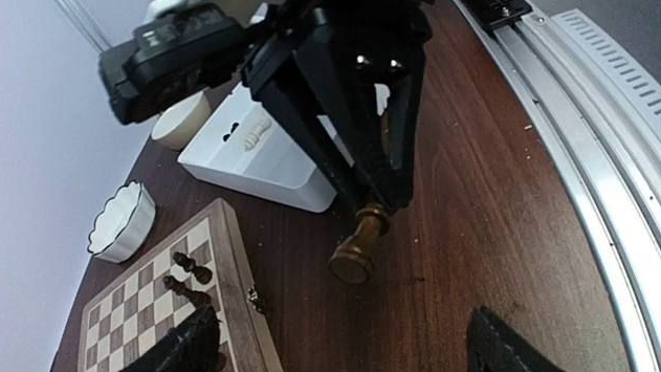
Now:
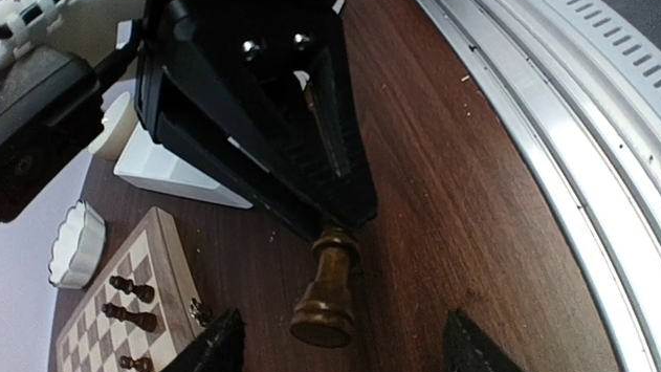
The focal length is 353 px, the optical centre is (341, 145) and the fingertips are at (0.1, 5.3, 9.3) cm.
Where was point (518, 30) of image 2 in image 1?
[576, 92]
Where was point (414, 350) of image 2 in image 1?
[461, 347]
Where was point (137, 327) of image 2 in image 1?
[190, 304]
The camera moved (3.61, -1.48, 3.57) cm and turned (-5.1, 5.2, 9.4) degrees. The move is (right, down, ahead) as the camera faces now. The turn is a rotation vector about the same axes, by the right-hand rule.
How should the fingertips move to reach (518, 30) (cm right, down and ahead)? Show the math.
Match in image 1: (576, 92)
Lens distortion: too large to triangulate
Depth ≈ 23.9 cm
Right of the camera ≈ 13.6 cm
Down from the camera ≈ -8.8 cm
Offset = (right, down, depth) - fingertips = (13.6, -8.8, 23.9) - (0.1, 5.3, 9.3) = (13.5, -14.1, 14.6) cm
Is that point where the fingertips would close? no
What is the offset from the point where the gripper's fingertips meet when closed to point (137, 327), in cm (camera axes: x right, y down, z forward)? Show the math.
Match in image 1: (190, 304)
Lens distortion: too large to triangulate
Depth ≈ 25.1 cm
Right of the camera ≈ -18.2 cm
Down from the camera ≈ 16.3 cm
Offset = (right, down, depth) - fingertips = (-18.2, 16.3, 25.1) - (0.1, 5.3, 9.3) = (-18.3, 11.0, 15.8) cm
Is that point where the fingertips would close? no
